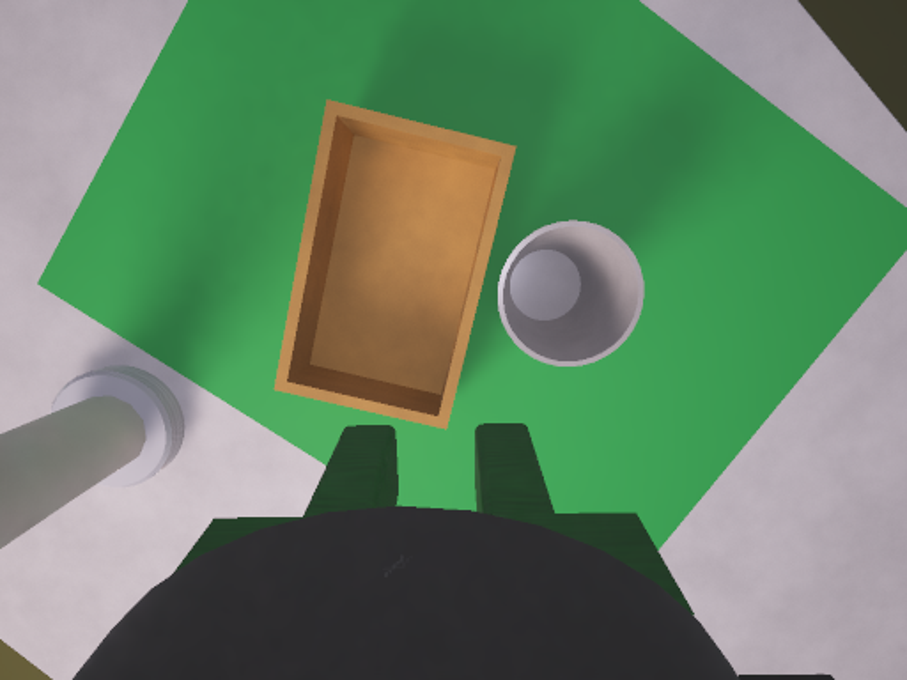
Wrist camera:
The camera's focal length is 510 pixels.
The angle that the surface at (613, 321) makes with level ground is 82°.
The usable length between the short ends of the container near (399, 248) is 164 millimeters.
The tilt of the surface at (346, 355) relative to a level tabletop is 0°.
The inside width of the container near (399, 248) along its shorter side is 99 millimeters.
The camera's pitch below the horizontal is 80°.
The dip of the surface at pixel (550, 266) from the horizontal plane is 0°.
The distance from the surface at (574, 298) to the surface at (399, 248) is 130 millimeters.
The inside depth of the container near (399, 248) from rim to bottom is 50 millimeters.
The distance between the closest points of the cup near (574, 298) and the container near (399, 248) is 11 millimeters.
